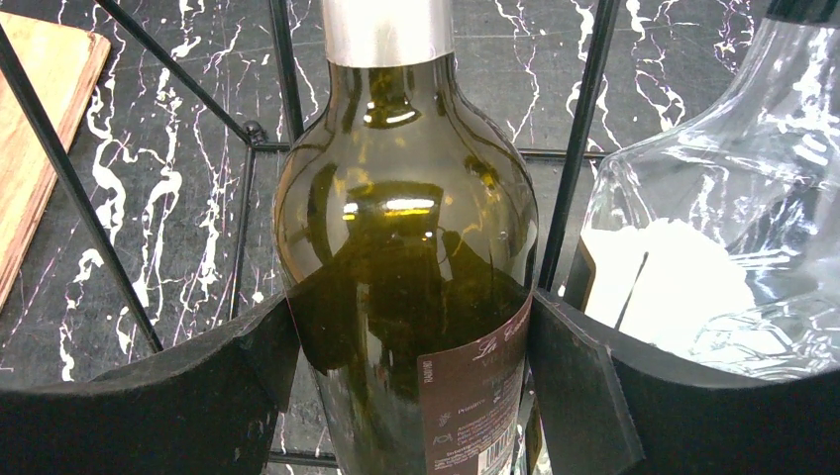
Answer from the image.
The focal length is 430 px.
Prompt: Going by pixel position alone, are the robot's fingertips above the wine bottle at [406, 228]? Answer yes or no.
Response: No.

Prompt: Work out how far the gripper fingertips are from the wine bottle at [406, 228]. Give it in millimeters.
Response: Measured from the fingertips, the wine bottle at [406, 228] is 60 mm away.

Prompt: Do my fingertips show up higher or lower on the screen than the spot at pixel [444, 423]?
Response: The fingertips are higher in the picture.

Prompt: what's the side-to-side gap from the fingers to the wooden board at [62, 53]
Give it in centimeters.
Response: Centering the tool tip on the wooden board at [62, 53] calls for a sideways translation of 24.4 cm left.

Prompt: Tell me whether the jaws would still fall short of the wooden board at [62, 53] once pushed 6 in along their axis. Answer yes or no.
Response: Yes.

